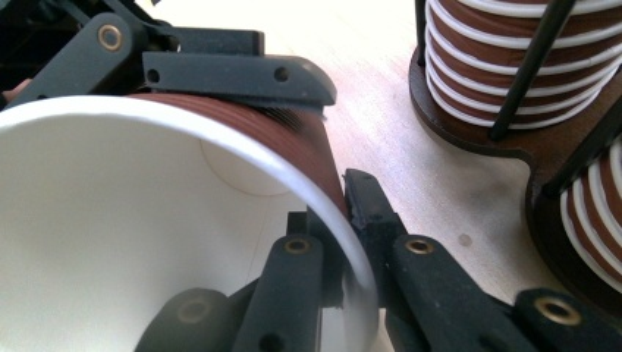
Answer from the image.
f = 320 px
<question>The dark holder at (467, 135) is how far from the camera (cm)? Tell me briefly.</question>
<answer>The camera is 17.3 centimeters from the dark holder at (467, 135).</answer>
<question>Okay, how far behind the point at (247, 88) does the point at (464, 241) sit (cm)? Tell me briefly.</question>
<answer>9.3 centimeters farther.</answer>
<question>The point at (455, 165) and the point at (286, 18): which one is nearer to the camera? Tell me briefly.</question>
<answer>It looks like the point at (455, 165) is nearer.</answer>
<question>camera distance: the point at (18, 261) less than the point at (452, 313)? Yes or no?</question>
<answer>no</answer>
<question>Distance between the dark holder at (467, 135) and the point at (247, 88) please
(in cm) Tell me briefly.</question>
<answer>That's roughly 14.3 centimeters.</answer>
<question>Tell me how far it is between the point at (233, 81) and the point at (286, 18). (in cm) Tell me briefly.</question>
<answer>About 22.7 centimeters apart.</answer>
